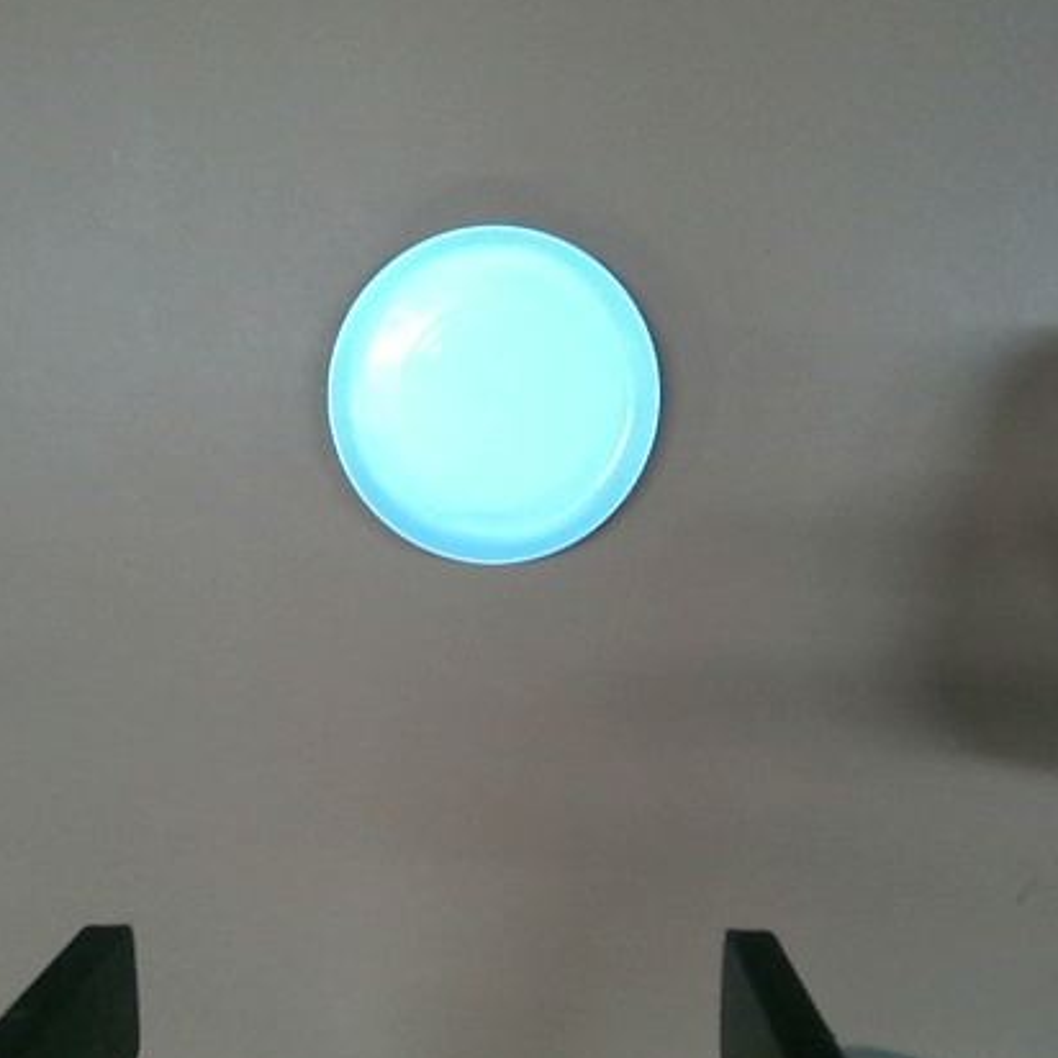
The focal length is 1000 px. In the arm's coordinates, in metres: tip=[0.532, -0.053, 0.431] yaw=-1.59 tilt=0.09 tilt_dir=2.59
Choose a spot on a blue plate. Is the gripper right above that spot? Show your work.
Blue plate: at (496, 368)
Going straight down, the gripper lands at: (507, 592)
Offset right in the picture ≈ -0.003 m
Offset up in the picture ≈ 0.129 m
Picture right, in the arm's axes = (cos(yaw), sin(yaw)) = (cos(-1.59), sin(-1.59)) = (-0.019, -1.000)
Picture up, in the arm's axes = (-sin(yaw), cos(yaw)) = (1.000, -0.019)
Move = offset right × picture right + offset up × picture up = -0.003 × (-0.019, -1.000) + 0.129 × (1.000, -0.019) = (0.129, 0.001) m
Target = tip + move = (0.532, -0.053) + (0.129, 0.001) = (0.661, -0.052) m
Length of the move = √(0.129² + 0.001²) = 0.129 m
Lined up (within 0.02 m)? 0.129 ≥ 0.02, so no
